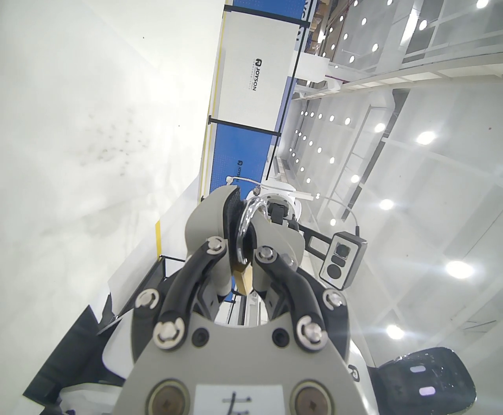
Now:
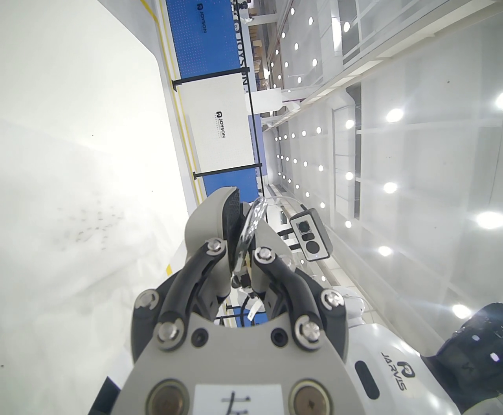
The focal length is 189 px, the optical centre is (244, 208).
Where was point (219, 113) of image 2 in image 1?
[259, 61]
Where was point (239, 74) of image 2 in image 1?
[297, 27]
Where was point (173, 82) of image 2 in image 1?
[224, 7]
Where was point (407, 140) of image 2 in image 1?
[424, 166]
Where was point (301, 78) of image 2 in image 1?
[354, 59]
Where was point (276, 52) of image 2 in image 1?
[341, 18]
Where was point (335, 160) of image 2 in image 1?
[348, 158]
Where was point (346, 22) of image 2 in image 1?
[424, 21]
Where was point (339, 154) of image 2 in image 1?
[355, 153]
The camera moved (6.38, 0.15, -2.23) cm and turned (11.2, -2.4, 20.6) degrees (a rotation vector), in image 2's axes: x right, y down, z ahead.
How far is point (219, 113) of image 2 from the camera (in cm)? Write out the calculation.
Match in image 1: (259, 61)
Lens distortion: too large to triangulate
Depth: about 297.6 cm
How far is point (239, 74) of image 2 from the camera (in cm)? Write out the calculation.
Match in image 1: (297, 27)
Lens distortion: too large to triangulate
Depth: about 277.4 cm
